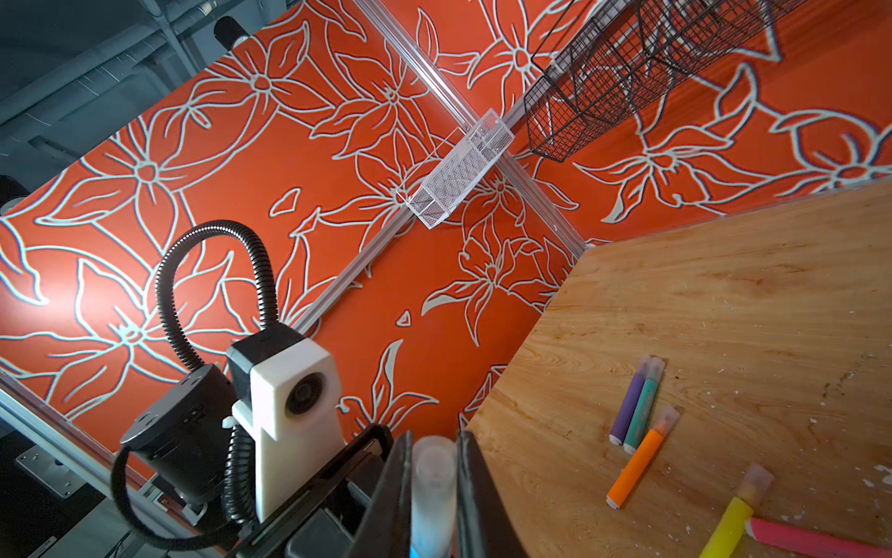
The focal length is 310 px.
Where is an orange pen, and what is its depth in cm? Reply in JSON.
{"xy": [664, 423], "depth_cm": 37.9}
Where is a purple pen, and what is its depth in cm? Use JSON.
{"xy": [620, 427], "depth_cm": 41.9}
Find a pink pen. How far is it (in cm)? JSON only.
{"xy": [803, 541], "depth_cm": 24.2}
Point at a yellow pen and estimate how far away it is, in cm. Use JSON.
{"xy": [726, 526], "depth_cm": 27.8}
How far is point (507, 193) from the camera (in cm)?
87.9
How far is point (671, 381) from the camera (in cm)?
42.2
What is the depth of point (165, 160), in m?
0.645
